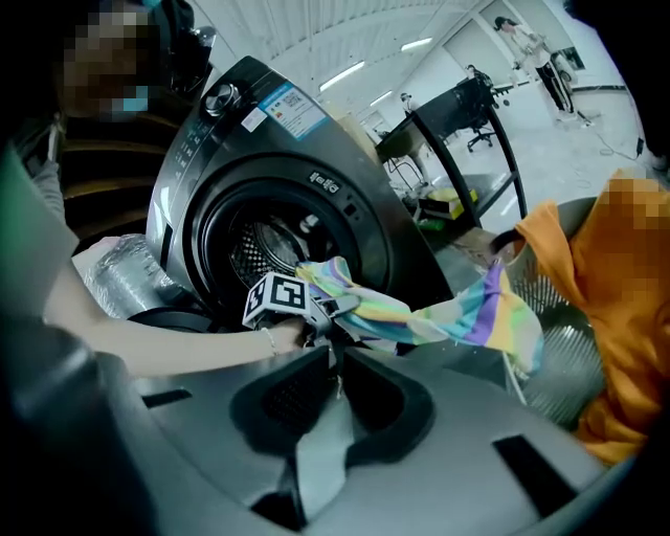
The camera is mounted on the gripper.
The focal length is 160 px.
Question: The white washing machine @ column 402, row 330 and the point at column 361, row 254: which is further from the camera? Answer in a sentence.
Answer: I can't answer that: there isn't a white washing machine in the photo.

Question: How much distance separates the camera from the point at column 372, row 184? Tell me briefly.
Answer: Maybe 9.7 in.

Question: Point to a dark front-loading washing machine, then give the depth in inches.
Answer: column 262, row 137, 7.7 in

